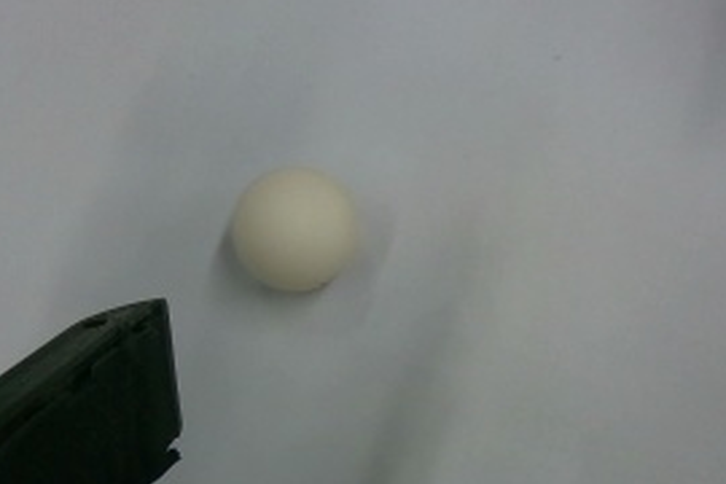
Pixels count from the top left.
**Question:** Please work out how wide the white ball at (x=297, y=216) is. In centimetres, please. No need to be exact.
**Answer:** 4 centimeters

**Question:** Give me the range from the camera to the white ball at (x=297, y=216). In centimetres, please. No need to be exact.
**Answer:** 17 centimeters

